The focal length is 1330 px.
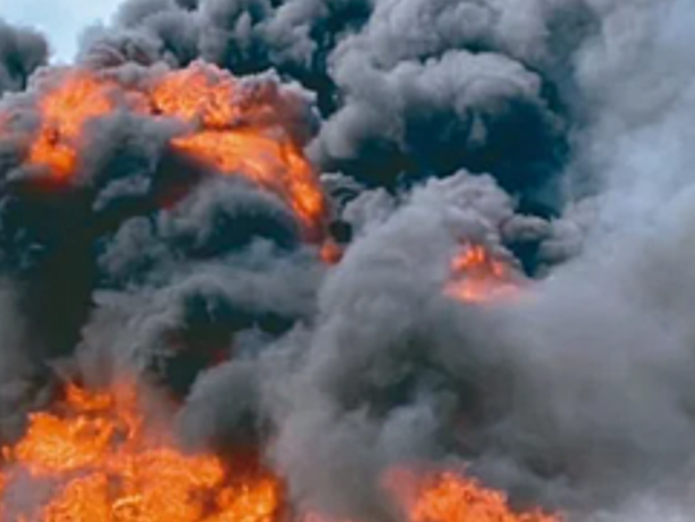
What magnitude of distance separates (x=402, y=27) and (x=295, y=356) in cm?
929

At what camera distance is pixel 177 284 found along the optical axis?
1107 inches

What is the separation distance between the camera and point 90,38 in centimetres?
3556

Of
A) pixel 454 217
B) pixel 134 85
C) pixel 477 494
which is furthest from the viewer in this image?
pixel 134 85

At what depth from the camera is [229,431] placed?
86.6ft

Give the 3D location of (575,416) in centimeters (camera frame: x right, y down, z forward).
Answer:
(400, 275, 2352)

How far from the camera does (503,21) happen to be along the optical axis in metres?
32.2

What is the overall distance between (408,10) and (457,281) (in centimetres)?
849

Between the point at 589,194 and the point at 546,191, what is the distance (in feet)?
3.70

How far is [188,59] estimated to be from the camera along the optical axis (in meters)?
35.7

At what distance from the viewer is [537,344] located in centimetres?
2420

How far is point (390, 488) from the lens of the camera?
2321cm

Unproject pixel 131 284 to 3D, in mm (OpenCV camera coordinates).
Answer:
(-4786, 513, 29339)

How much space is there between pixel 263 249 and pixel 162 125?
3.85m

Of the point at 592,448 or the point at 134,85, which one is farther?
the point at 134,85

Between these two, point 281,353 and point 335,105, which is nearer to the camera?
point 281,353

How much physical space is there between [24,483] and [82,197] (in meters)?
6.52

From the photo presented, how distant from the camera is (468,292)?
2592 cm

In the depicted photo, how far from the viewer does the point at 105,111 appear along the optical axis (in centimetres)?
3076

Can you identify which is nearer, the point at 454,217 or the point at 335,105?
the point at 454,217

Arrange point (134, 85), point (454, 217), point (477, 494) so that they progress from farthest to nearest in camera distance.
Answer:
point (134, 85), point (454, 217), point (477, 494)

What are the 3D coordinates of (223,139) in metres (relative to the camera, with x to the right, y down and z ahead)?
(-2.92, -2.84, 31.33)

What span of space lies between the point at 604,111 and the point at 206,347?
37.0 feet
